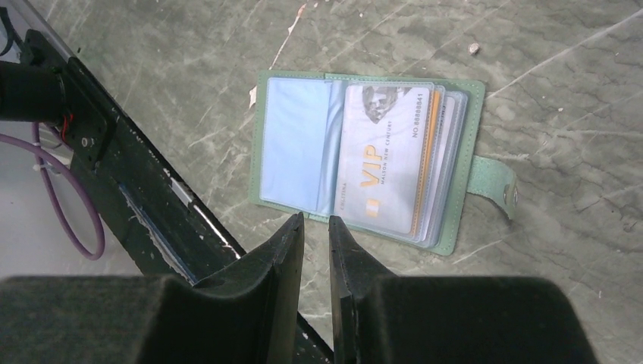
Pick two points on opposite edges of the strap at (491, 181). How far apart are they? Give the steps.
Actual size ~ 3.0 cm
Edges: (471, 168), (517, 198)
Size in the image = sqrt((517 - 471)**2 + (198 - 168)**2) = 55 px
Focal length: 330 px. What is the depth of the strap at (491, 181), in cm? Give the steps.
Distance = focal length * actual size / size in the image = 330 * 3.0 / 55 = 18.0 cm
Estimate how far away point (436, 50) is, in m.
0.195
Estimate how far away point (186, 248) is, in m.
0.320
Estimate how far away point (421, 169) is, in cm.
19.0
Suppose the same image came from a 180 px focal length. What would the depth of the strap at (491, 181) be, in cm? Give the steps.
Distance = focal length * actual size / size in the image = 180 * 3.0 / 55 = 9.8 cm
